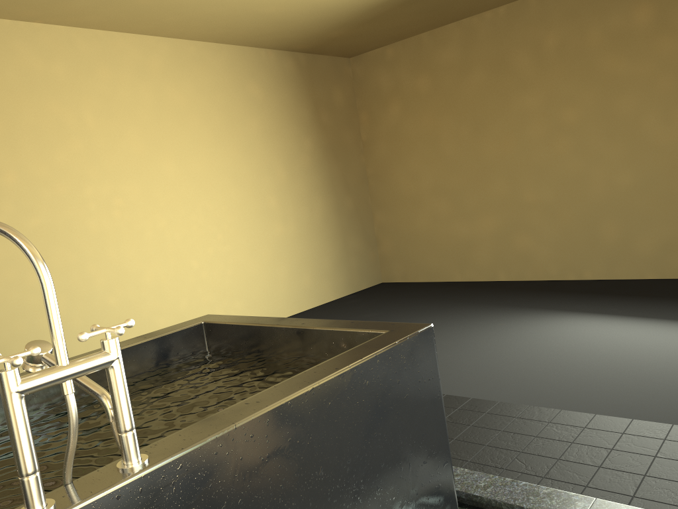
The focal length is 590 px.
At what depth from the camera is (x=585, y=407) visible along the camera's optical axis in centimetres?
274

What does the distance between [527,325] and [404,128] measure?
2972 millimetres

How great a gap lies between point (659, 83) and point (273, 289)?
3828mm

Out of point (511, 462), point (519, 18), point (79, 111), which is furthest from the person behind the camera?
point (519, 18)

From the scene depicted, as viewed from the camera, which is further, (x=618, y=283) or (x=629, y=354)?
(x=618, y=283)

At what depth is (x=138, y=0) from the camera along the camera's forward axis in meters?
4.04

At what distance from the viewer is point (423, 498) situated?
1.60 metres

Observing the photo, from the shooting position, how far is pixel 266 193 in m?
5.74

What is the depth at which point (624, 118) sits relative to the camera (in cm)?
505

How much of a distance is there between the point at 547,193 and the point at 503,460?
375 centimetres

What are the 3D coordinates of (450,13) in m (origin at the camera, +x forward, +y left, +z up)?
(5.57, -1.06, 2.20)

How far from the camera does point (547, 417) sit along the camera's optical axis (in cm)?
269

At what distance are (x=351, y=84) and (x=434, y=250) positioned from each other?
2147mm

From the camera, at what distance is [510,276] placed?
235 inches

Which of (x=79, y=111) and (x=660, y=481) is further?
(x=79, y=111)

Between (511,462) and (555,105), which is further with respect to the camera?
(555,105)

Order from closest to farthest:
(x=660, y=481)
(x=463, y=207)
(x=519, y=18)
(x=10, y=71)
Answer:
(x=660, y=481), (x=10, y=71), (x=519, y=18), (x=463, y=207)

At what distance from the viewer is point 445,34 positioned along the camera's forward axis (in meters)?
6.00

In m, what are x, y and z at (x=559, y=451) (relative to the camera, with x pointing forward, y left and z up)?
(2.36, -0.89, -0.83)

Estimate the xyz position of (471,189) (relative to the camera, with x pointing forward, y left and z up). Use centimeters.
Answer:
(610, -137, 58)

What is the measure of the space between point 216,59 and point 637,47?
363cm

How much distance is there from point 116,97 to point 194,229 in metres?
1.24

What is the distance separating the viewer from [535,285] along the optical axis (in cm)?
556
